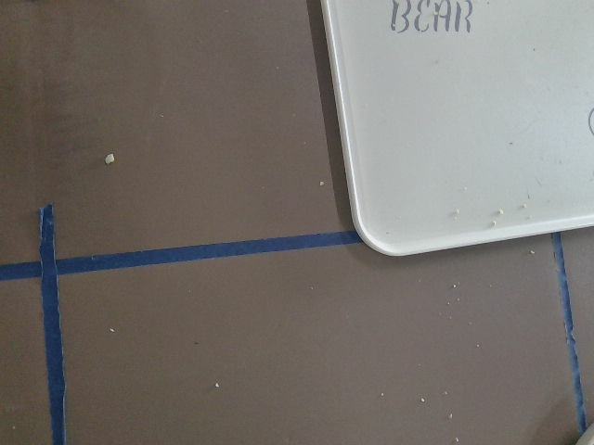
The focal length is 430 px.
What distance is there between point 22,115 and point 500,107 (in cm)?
36.5

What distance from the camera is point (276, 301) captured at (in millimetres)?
304

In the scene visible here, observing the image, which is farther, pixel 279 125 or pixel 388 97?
pixel 388 97

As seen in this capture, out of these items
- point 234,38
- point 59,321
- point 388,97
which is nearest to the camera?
point 59,321

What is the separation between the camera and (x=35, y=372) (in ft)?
0.85

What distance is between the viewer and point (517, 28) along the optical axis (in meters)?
0.39

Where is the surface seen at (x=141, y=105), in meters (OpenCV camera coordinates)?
(-0.105, -0.081, 0.290)

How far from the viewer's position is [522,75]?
1.257 ft

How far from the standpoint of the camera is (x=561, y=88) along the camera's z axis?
0.40 metres

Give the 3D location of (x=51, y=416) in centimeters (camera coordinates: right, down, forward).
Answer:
(-14.8, 11.6, 25.8)

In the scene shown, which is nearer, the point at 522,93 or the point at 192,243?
the point at 192,243

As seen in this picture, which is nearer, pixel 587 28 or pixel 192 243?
pixel 192 243

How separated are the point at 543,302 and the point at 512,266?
4.4 cm

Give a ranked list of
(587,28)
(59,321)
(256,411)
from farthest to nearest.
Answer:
(587,28) → (256,411) → (59,321)

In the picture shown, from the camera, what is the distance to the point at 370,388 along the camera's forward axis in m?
0.32

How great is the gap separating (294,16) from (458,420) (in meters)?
0.34

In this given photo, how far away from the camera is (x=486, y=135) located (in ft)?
1.20

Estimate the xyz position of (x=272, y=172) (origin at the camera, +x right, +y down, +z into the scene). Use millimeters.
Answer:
(-18, -38, 312)

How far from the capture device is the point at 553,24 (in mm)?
400

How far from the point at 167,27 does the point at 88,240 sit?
156 millimetres

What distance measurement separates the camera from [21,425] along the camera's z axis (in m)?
0.25

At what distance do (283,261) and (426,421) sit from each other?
16.5 centimetres

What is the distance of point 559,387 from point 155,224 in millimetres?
355
